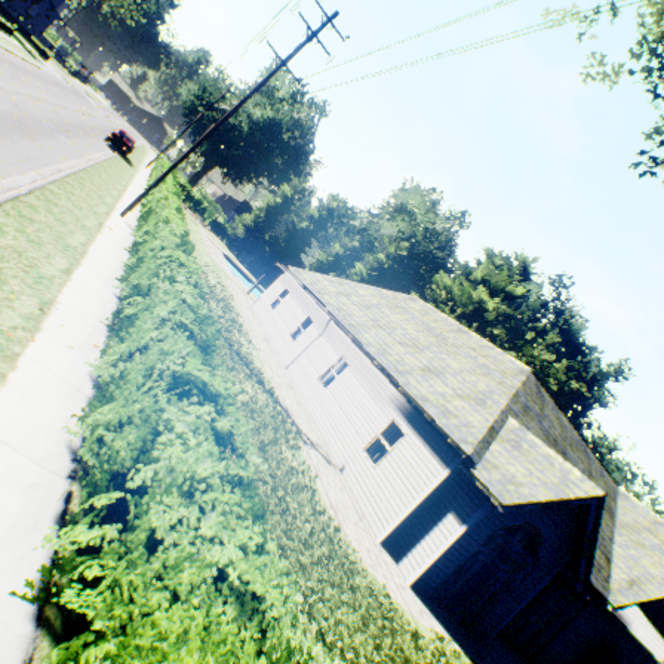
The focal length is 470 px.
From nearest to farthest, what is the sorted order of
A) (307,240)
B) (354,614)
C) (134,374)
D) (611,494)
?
(134,374) → (354,614) → (611,494) → (307,240)

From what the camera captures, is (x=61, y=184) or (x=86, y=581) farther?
(x=61, y=184)

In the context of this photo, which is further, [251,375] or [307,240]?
[307,240]

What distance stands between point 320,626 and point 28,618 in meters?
4.90

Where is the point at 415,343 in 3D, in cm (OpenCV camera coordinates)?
(367, 36, 2124)

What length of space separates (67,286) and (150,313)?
1960 mm

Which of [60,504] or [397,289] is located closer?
[60,504]

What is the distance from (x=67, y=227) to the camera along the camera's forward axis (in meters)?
11.7

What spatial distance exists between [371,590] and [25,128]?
18828mm

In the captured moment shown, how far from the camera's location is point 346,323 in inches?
867

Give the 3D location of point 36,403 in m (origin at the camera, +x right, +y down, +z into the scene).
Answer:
(-3.62, 0.85, 5.82)

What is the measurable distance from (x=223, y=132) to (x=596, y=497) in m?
60.6

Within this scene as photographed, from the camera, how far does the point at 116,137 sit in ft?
112

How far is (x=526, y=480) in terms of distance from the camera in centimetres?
1342

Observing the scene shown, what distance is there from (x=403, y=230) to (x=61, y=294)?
198 feet

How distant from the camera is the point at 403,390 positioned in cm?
1671

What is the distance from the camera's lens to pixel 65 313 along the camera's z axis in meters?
8.20

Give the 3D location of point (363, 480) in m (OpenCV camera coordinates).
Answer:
(0.98, 4.57, 15.62)

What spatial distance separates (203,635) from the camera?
2790mm

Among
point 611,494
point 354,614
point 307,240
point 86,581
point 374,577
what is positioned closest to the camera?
point 86,581

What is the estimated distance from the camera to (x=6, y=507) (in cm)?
445

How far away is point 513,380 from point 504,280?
3776 cm

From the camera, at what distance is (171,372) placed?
18.6 ft
